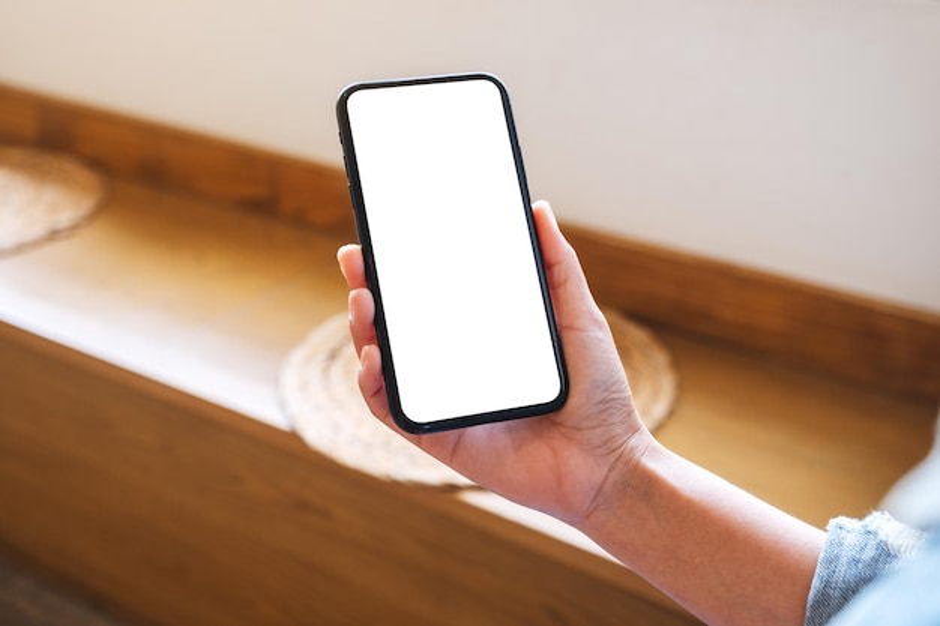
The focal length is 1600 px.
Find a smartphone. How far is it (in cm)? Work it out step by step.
Position in the image: (451, 251)
Edges: (412, 80), (487, 419)
Span in the image = sqrt((487 - 412)^2 + (419 - 80)^2) = 347 px
Actual span ≈ 14.2 cm
Distance = focal length * actual span / span in the image = 1600 * 14.2 / 347 = 65.5 cm
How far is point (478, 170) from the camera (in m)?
0.665
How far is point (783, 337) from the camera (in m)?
0.889
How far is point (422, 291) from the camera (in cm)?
64.9
